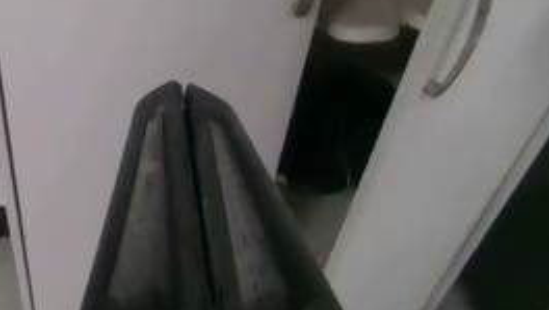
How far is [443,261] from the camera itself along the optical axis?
76.5 centimetres

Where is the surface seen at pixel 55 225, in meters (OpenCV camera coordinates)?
(-0.208, 0.068, 0.621)

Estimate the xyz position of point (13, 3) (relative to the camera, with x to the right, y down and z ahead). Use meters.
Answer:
(-0.177, -0.104, 0.435)

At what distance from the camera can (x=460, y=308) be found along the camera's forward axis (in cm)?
103.9

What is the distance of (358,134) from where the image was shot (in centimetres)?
73.2

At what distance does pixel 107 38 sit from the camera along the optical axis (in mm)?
477

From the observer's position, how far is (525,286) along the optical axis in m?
0.960

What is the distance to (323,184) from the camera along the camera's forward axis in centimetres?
70.2

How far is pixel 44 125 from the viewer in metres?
0.524

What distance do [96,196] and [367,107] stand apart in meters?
0.308

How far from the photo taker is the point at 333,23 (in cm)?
56.2

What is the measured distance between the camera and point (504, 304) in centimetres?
99.9

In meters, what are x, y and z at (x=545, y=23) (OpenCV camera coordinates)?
(0.190, -0.095, 0.535)
